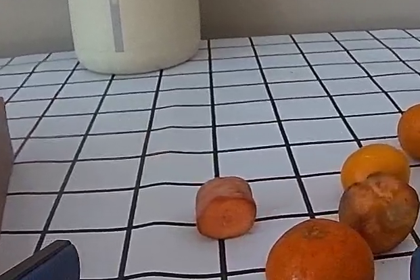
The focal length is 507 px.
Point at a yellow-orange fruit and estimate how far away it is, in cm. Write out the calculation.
Position in the image: (374, 166)
Edge pixels: (341, 168), (408, 160)
Size in pixels = sqrt((408 - 341)**2 + (168 - 160)**2) = 67 px
Physical size ~ 3.6 cm
Distance from the camera = focal length * physical size / size in pixels = 507 * 3.6 / 67 = 27.2 cm
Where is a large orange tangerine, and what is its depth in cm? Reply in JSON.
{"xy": [320, 269], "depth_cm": 17.6}
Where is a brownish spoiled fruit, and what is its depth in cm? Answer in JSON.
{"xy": [379, 210], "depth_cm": 21.5}
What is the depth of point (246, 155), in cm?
32.3
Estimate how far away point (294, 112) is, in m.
0.382
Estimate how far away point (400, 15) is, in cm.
61.2
